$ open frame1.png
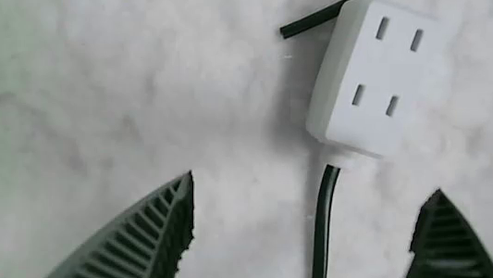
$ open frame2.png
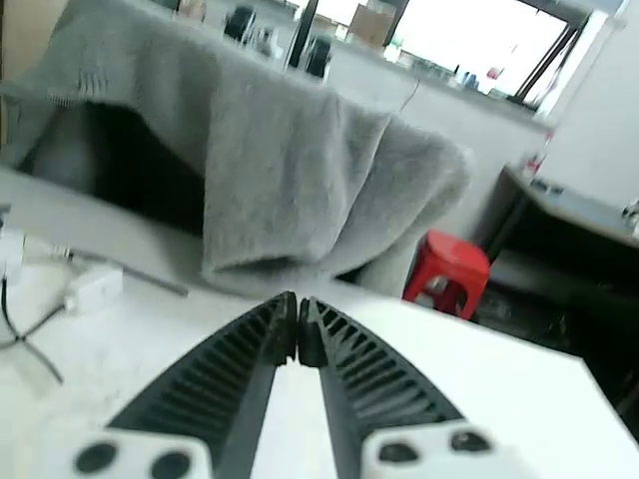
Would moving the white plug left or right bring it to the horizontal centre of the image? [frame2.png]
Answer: right
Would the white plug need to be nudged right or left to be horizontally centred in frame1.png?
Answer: left
